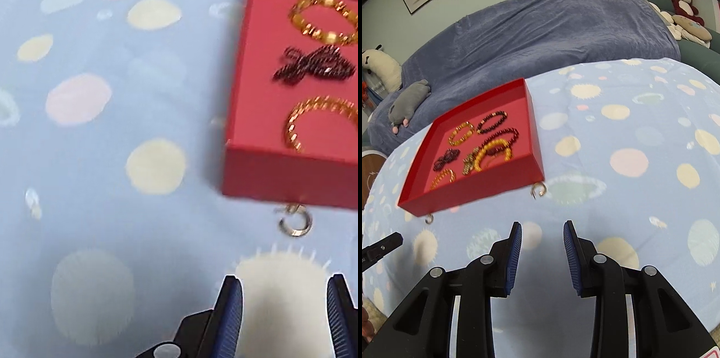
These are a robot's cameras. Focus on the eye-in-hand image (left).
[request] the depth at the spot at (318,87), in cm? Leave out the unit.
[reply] 23.3
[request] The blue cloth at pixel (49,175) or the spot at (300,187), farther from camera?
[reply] blue cloth at pixel (49,175)
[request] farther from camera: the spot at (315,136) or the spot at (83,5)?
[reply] spot at (83,5)
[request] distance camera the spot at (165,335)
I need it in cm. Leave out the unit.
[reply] 15.7
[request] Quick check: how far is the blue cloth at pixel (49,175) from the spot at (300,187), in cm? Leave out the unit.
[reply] 14.4
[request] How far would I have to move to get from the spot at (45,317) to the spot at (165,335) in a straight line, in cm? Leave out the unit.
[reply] 6.3
